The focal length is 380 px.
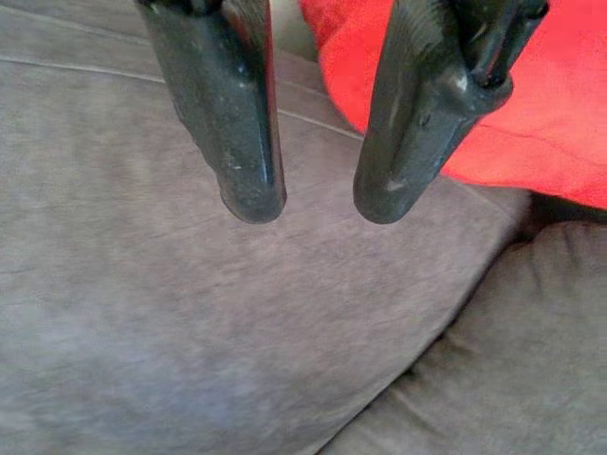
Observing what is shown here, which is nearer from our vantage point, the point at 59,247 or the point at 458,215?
the point at 59,247

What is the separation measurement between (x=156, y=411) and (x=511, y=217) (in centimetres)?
36.9

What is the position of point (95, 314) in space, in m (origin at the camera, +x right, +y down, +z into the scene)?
(-0.151, 0.063, 0.267)

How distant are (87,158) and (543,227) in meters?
0.353

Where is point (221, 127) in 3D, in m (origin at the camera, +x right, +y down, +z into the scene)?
(-0.014, -0.016, 0.061)

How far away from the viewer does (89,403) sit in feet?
1.099

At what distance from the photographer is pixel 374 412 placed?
434 mm

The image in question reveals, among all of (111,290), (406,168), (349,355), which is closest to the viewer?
(406,168)

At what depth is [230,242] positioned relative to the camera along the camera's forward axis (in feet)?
0.848

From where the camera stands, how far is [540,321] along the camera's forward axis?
0.283 meters

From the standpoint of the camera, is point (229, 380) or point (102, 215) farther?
point (229, 380)

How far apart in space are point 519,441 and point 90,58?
42.8cm

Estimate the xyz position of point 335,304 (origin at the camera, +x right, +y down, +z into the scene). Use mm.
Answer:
(23, 64, 304)

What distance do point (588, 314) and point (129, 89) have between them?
34.3 centimetres

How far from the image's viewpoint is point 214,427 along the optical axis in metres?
0.397

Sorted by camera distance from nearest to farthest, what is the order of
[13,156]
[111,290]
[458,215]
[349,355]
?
[13,156] → [111,290] → [458,215] → [349,355]

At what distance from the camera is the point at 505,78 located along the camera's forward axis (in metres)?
0.057

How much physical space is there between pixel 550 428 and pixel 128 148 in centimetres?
37.1

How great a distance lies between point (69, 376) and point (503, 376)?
356 millimetres

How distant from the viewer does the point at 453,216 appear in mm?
297

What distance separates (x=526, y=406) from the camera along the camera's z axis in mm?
297

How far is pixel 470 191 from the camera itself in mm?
299

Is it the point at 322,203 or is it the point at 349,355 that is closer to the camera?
the point at 322,203
